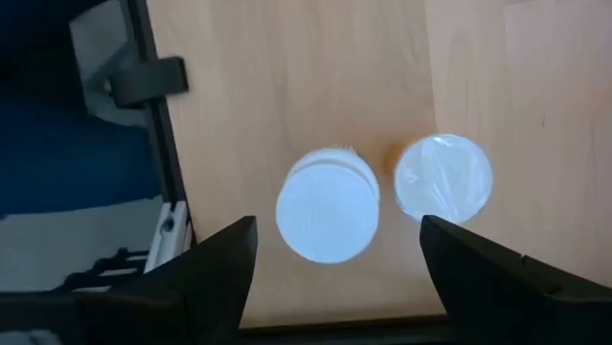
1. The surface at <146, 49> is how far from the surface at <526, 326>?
My estimate is 9.9 inches.
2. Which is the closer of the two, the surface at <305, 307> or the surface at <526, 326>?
The surface at <526, 326> is closer to the camera.
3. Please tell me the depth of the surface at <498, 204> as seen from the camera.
Looks like 8.2 inches.
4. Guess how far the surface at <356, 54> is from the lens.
It's roughly 8.0 inches from the lens.
